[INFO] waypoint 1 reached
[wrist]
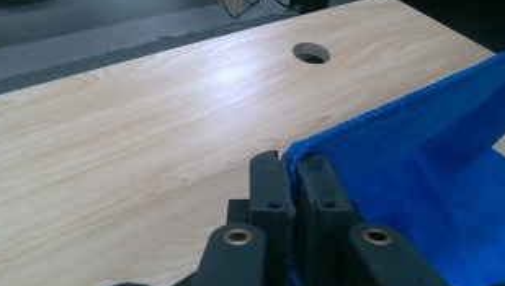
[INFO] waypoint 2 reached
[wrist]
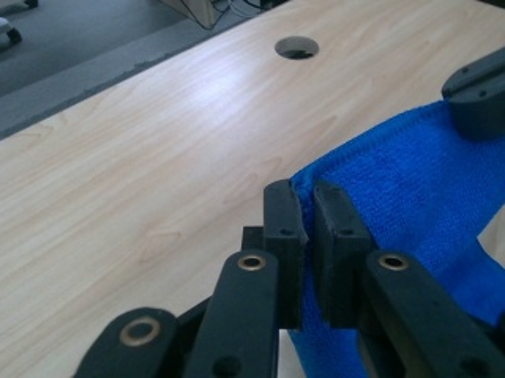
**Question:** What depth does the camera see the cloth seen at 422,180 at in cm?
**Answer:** 12.1

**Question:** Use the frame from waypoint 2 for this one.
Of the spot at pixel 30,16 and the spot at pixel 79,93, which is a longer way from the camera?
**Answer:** spot at pixel 30,16

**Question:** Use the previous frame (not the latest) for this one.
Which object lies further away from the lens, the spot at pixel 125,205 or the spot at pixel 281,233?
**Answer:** spot at pixel 125,205

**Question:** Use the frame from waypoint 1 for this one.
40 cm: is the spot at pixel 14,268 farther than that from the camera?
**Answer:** no

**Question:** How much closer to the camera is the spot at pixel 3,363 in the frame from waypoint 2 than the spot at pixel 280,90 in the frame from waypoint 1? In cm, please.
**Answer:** 20.8

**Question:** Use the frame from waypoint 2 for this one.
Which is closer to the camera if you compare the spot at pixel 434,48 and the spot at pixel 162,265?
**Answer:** spot at pixel 162,265

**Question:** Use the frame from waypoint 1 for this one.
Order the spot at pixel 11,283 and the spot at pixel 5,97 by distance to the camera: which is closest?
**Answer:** spot at pixel 11,283

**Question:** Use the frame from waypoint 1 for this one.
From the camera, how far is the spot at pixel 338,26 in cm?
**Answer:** 52.0

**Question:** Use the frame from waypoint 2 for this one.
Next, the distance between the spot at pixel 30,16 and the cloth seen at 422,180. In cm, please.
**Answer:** 209.1

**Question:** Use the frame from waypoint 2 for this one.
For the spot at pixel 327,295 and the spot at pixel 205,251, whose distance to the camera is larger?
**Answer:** spot at pixel 205,251

